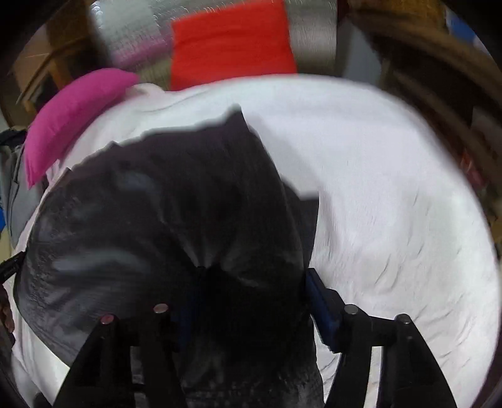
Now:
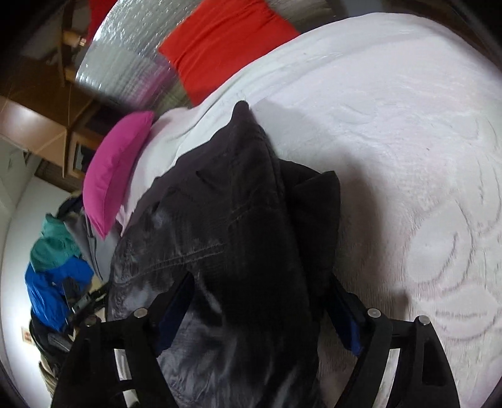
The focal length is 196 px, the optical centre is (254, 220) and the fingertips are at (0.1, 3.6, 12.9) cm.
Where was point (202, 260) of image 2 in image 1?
[194, 233]
